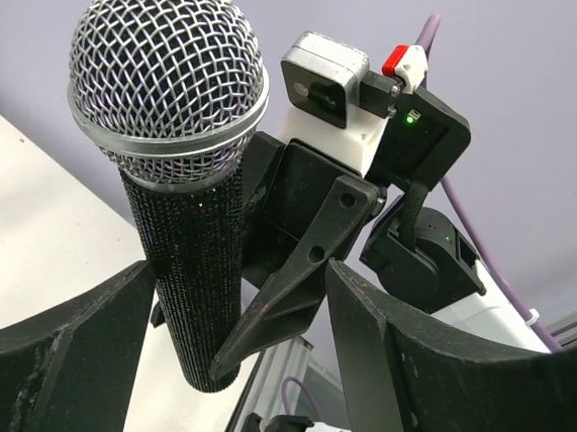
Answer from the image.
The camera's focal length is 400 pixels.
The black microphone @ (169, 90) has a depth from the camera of 87 mm.
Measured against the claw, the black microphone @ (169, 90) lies left.
